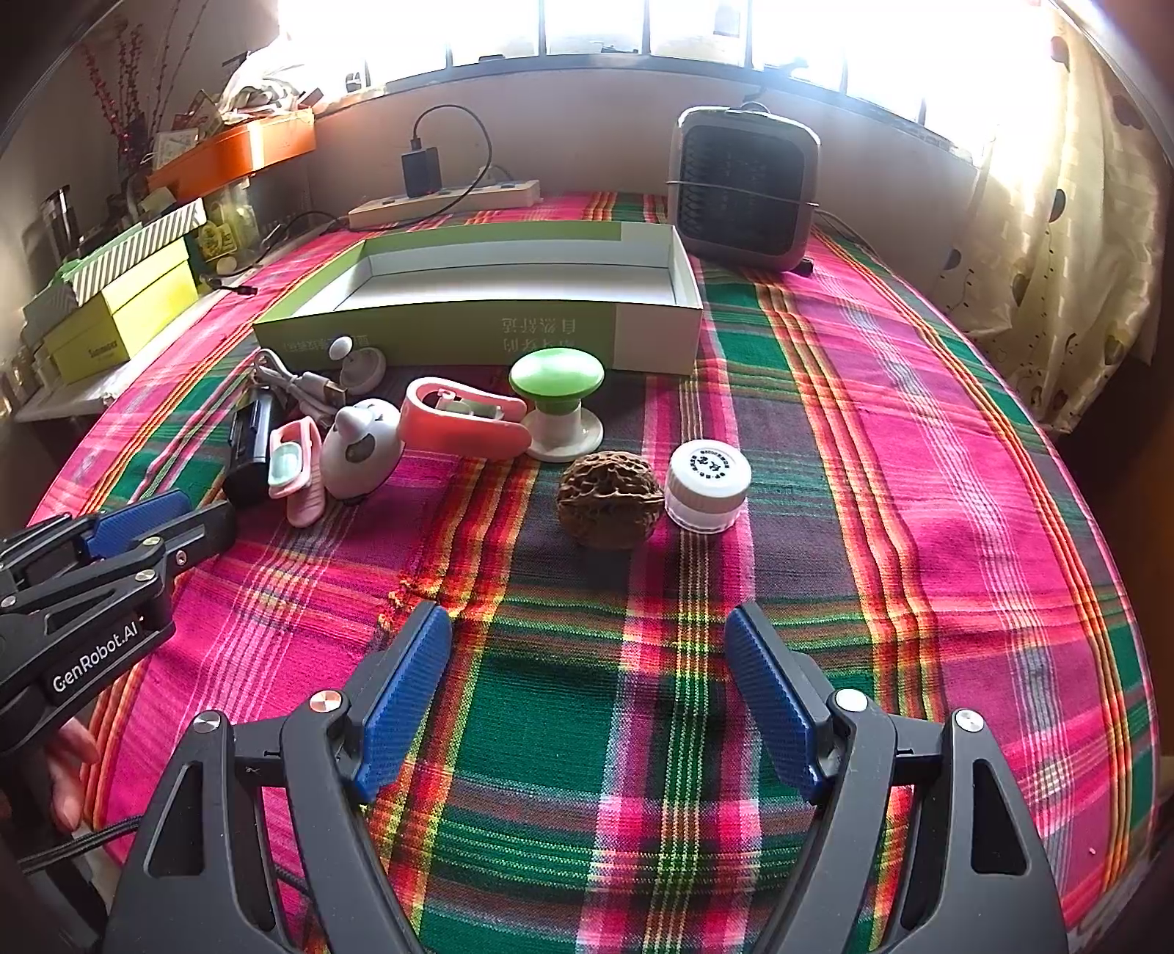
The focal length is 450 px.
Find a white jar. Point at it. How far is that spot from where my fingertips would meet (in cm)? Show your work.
Where the fingertips would meet: at (587, 616), depth ≈ 12.9 cm
White jar: at (709, 485), depth ≈ 13.3 cm
Ahead = object depth - fingertip depth = 13.3 - 12.9 = 0.4 cm
Right of the fingertips ≈ 3.7 cm
Down from the fingertips ≈ -3.9 cm
Distance = √(ahead² + right² + down²) = √(0.4² + 3.7² + (-3.9)²) = 5.4 cm
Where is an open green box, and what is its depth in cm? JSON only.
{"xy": [654, 335], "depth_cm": 18.6}
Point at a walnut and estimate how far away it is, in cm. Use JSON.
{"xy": [610, 500], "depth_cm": 12.3}
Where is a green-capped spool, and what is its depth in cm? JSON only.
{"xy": [558, 404], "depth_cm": 15.5}
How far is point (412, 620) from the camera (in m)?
0.097
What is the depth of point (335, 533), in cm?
14.3
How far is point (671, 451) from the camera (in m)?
0.170
